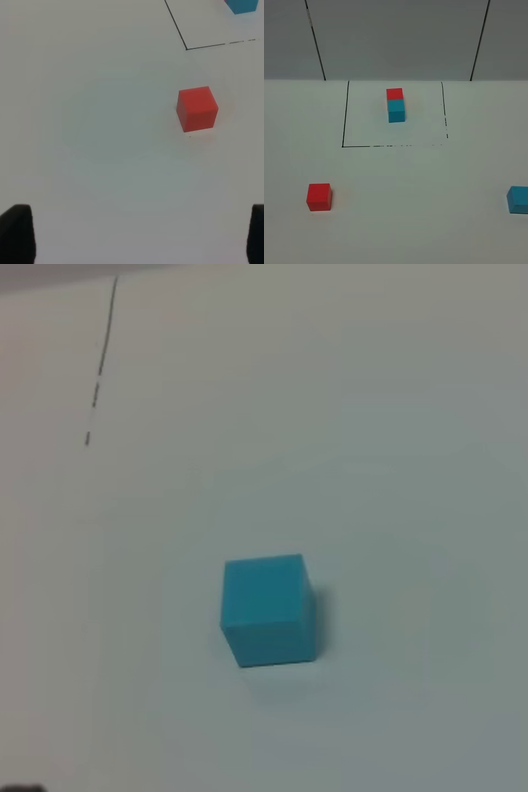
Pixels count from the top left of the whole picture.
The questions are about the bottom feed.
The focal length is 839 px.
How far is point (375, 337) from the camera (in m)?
0.590
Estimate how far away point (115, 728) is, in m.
0.421
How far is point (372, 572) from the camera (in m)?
0.460
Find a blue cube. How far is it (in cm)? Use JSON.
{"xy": [268, 609], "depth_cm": 40.5}
